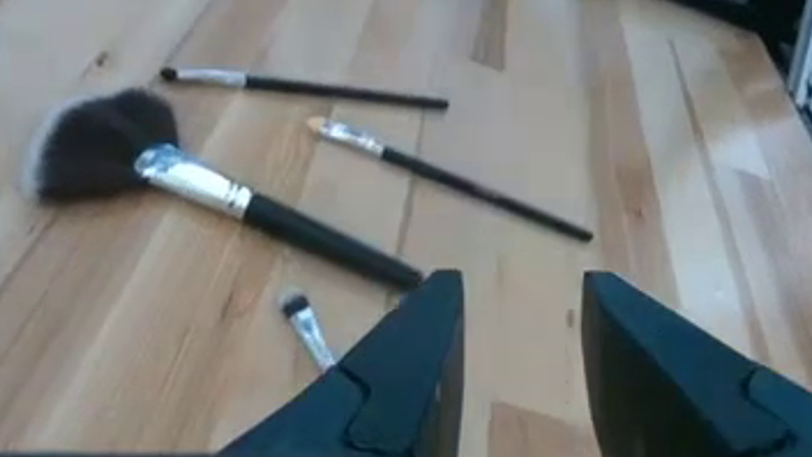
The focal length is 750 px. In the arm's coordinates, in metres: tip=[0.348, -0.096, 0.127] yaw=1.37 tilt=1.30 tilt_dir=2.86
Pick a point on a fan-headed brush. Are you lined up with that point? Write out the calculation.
Fan-headed brush: at (102, 146)
Where the gripper would land if lowered straight down: below the image
Error right in the image: about -0.115 m
Error up in the image: about 0.155 m
Image right, in the arm's axes = (cos(yaw), sin(yaw)) = (cos(1.37), sin(1.37)) = (0.199, 0.980)
Image up, in the arm's axes = (-sin(yaw), cos(yaw)) = (-0.980, 0.199)
Move = error right * image right + error up * image up = -0.115 * (0.199, 0.980) + 0.155 * (-0.980, 0.199) = (-0.175, -0.082) m
Goal = tip + move = (0.348, -0.096) + (-0.175, -0.082) = (0.173, -0.178) m
Distance to move = sqrt((-0.175)^2 + (-0.082)^2) = 0.193 m
Lined up (within 0.02 m)? 0.193 >= 0.02, so no
